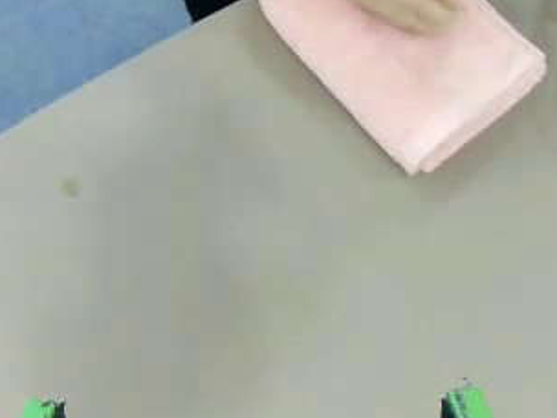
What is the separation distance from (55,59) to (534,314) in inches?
57.46

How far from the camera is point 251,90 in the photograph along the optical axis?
2.325 ft

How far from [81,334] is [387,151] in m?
0.358

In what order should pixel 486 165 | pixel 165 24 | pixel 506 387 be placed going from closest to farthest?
pixel 506 387, pixel 486 165, pixel 165 24

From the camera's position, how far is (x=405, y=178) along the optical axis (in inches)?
26.74

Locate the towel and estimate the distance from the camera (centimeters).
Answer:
(411, 63), 65.1 centimeters

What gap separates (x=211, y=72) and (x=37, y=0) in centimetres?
128.7

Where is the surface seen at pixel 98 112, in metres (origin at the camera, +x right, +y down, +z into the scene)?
(-0.197, -0.106, 0.708)

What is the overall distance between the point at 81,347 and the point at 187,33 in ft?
1.187

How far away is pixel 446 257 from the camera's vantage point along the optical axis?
2.157 feet

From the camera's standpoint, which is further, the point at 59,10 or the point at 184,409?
the point at 59,10

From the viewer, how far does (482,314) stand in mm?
641

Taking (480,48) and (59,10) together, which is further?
(59,10)

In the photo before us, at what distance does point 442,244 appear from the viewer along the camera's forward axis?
2.167 feet

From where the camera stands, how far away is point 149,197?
68.1cm

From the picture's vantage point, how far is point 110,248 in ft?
2.194

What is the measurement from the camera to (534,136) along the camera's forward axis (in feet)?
2.259

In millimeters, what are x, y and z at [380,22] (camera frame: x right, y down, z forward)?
(105, -191, 661)
